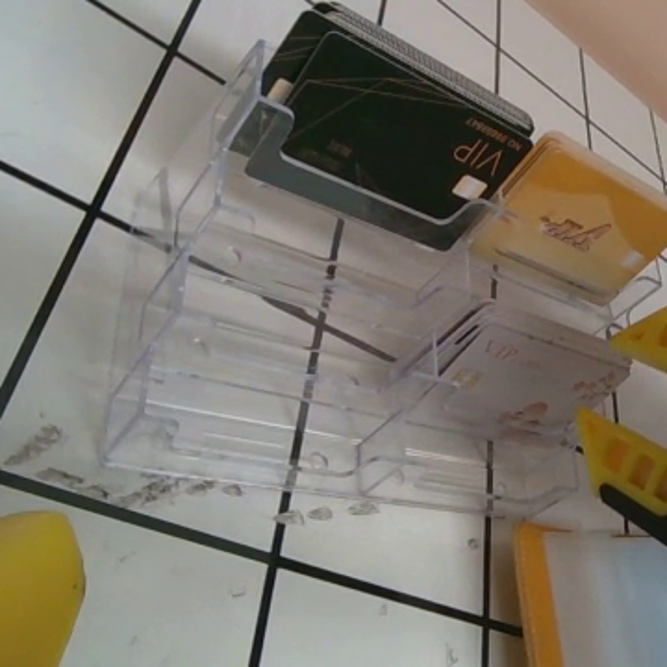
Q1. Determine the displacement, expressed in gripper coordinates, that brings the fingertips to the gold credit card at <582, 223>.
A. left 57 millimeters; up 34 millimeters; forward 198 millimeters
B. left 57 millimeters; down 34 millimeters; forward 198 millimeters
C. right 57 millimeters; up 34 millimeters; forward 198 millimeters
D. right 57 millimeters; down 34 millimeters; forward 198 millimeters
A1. D.

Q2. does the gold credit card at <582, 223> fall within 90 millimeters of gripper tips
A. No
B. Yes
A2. A.

